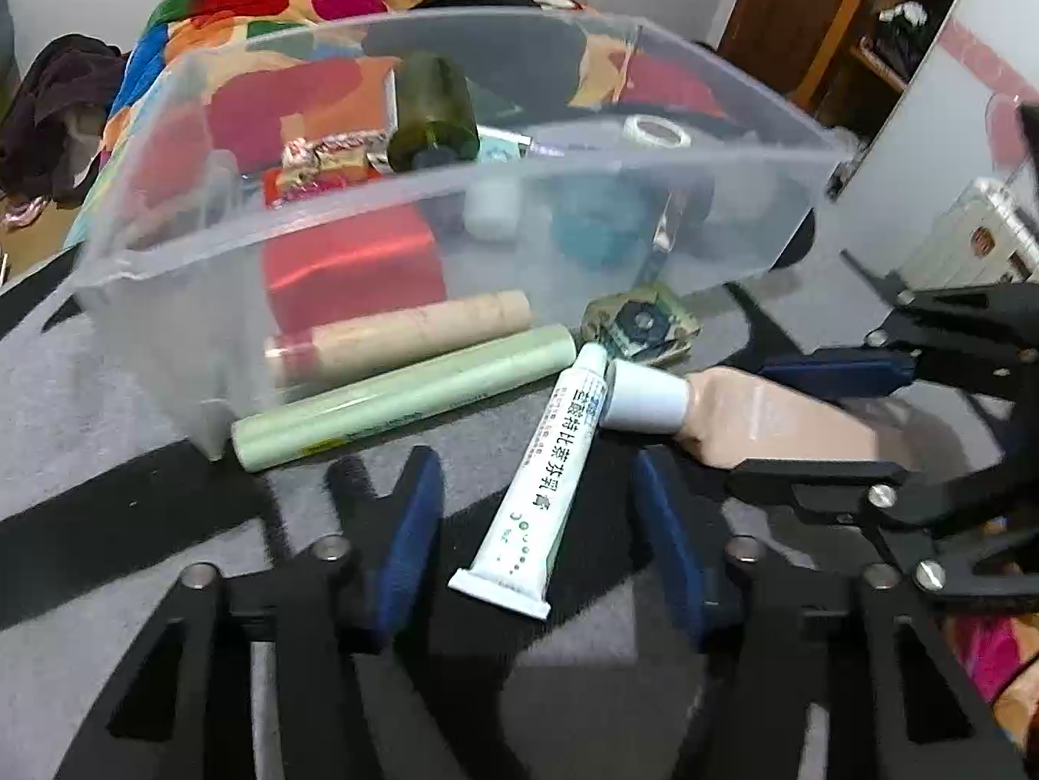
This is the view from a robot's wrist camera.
Considering only the image's vertical axis, the way the white ointment tube at x=540, y=480 lies from the small green patterned box at x=639, y=326 is down.
Relative to the beige tube at x=762, y=416, the pale green tube at x=402, y=399 is, in the camera's directions, 10.9 centimetres to the left, 0.8 centimetres up and 1.5 centimetres back.
Measured against the beige tube at x=762, y=416, the white ointment tube at x=540, y=480 falls to the left in the image.
compared to the pale green tube at x=402, y=399, the small green patterned box at x=639, y=326 is more to the right in this shot.
